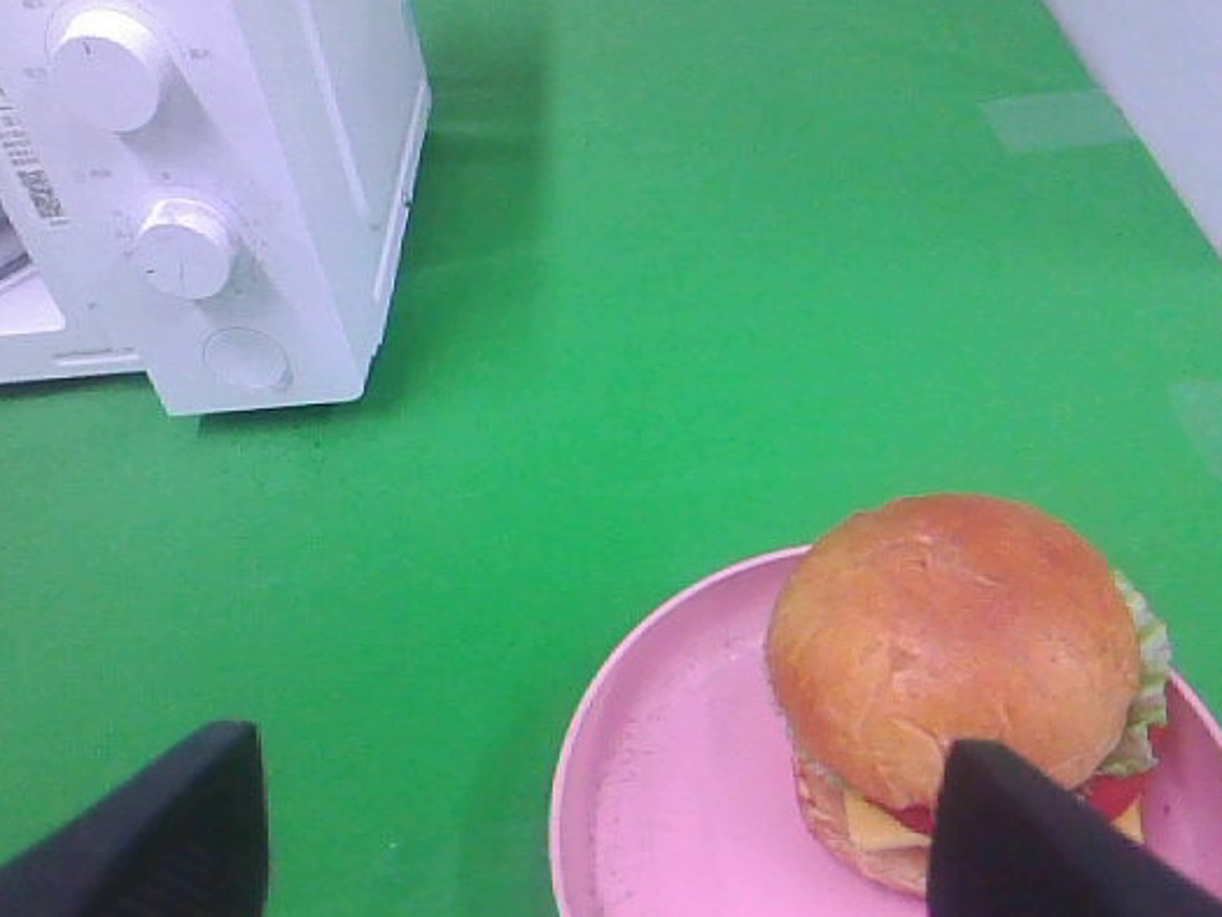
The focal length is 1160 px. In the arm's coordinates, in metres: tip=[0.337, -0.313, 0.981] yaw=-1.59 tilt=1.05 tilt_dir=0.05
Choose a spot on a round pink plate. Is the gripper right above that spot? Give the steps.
Round pink plate: at (677, 892)
Where the gripper would land: below the picture
Error right in the picture: about 0.001 m
Error up in the picture: about 0.084 m
Picture right, in the arm's axes = (cos(yaw), sin(yaw)) = (cos(-1.59), sin(-1.59)) = (-0.019, -1.000)
Picture up, in the arm's axes = (-sin(yaw), cos(yaw)) = (1.000, -0.019)
Move = error right * picture right + error up * picture up = 0.001 * (-0.019, -1.000) + 0.084 * (1.000, -0.019) = (0.084, -0.003) m
Goal = tip + move = (0.337, -0.313) + (0.084, -0.003) = (0.421, -0.316) m
Distance to move = sqrt(0.084^2 + (-0.003)^2) = 0.084 m
Lined up (within 0.02 m)? 0.084 >= 0.02, so no
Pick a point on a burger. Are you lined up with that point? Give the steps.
Burger: at (947, 647)
Where the gripper would land: below the picture
Error right in the picture: about 0.074 m
Error up in the picture: about 0.107 m
Picture right, in the arm's axes = (cos(yaw), sin(yaw)) = (cos(-1.59), sin(-1.59)) = (-0.019, -1.000)
Picture up, in the arm's axes = (-sin(yaw), cos(yaw)) = (1.000, -0.019)
Move = error right * picture right + error up * picture up = 0.074 * (-0.019, -1.000) + 0.107 * (1.000, -0.019) = (0.106, -0.076) m
Goal = tip + move = (0.337, -0.313) + (0.106, -0.076) = (0.443, -0.389) m
Distance to move = sqrt(0.106^2 + (-0.076)^2) = 0.130 m
Lined up (within 0.02 m)? 0.130 >= 0.02, so no
